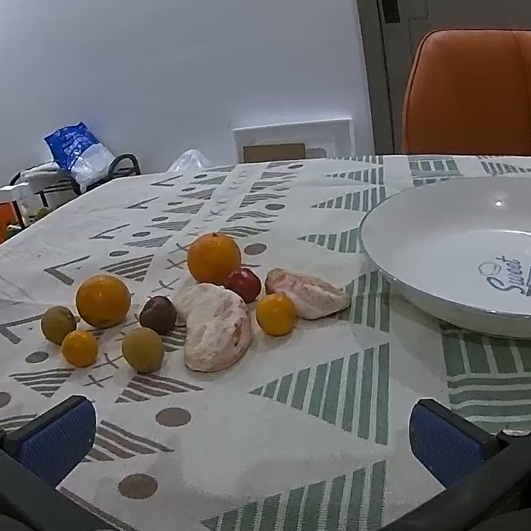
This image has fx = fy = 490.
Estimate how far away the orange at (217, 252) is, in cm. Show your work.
Physical size ≈ 4.0 cm
Edges: (193, 277), (232, 239)
Size in pixels = √((232 - 193)² + (277 - 239)²) = 54 px
Depth = focal length × physical size / size in pixels = 490 × 4.0 / 54 = 36.3 cm
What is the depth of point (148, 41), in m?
1.791
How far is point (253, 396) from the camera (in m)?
0.253
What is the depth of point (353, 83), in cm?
164.9
